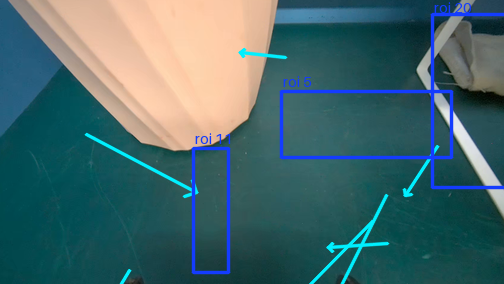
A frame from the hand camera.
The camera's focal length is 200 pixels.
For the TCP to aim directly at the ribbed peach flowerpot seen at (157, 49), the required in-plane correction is 1.5in left and 3.5in up.
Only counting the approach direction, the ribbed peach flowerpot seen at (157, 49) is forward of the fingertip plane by 1.6in.
